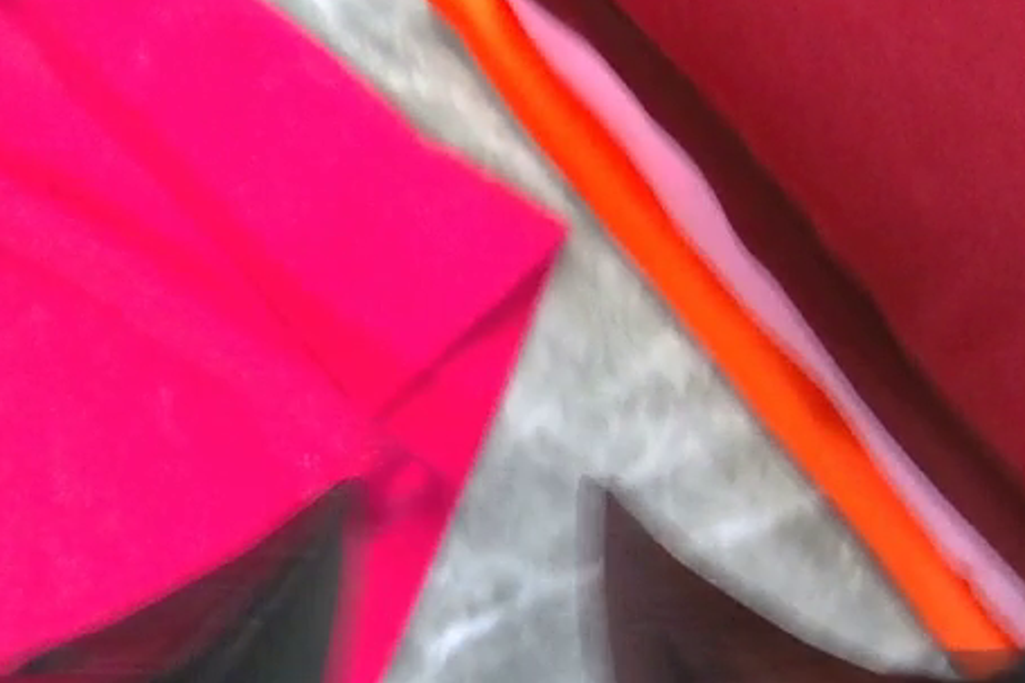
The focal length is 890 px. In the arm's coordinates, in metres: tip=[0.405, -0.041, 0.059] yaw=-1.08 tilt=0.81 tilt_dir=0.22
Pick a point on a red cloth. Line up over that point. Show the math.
Red cloth: at (949, 48)
Going straight down, the gripper lands at: (422, 458)
Error right in the picture ~ 0.052 m
Error up in the picture ~ 0.066 m
Picture right, in the arm's axes = (cos(yaw), sin(yaw)) = (cos(-1.08), sin(-1.08)) = (0.471, -0.882)
Picture up, in the arm's axes = (-sin(yaw), cos(yaw)) = (0.882, 0.471)
Move = error right * picture right + error up * picture up = 0.052 * (0.471, -0.882) + 0.066 * (0.882, 0.471) = (0.083, -0.015) m
Target = tip + move = (0.405, -0.041) + (0.083, -0.015) = (0.488, -0.056) m
Length of the move = sqrt(0.083**2 + (-0.015)**2) = 0.084 m
Lined up before moving (within 0.02 m)? 0.084 >= 0.02, so no
